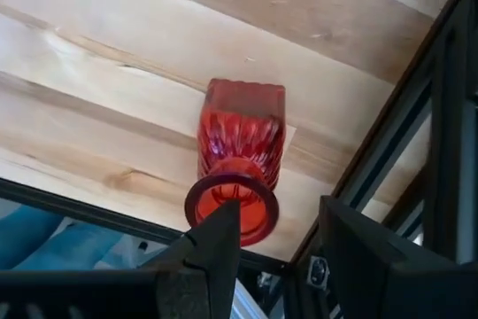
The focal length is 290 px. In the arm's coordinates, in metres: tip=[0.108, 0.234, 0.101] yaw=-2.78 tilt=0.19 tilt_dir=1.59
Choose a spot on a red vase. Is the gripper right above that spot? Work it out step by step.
Red vase: pixel (241, 137)
Spot straight below the gripper: (280, 158)
Offset right in the picture ~ -0.020 m
Offset up in the picture ~ 0.011 m
Picture right, in the arm's axes = (cos(yaw), sin(yaw)) = (cos(-2.78), sin(-2.78)) = (-0.935, -0.354)
Picture up, in the arm's axes = (-sin(yaw), cos(yaw)) = (0.354, -0.935)
Move = offset right * picture right + offset up * picture up = -0.020 * (-0.935, -0.354) + 0.011 * (0.354, -0.935) = (0.023, -0.003) m
Goal = tip + move = (0.108, 0.234) + (0.023, -0.003) = (0.131, 0.231) m
Length of the move = sqrt(0.023**2 + (-0.003)**2) = 0.023 m
Lined up (within 0.02 m)? 0.023 >= 0.02, so no
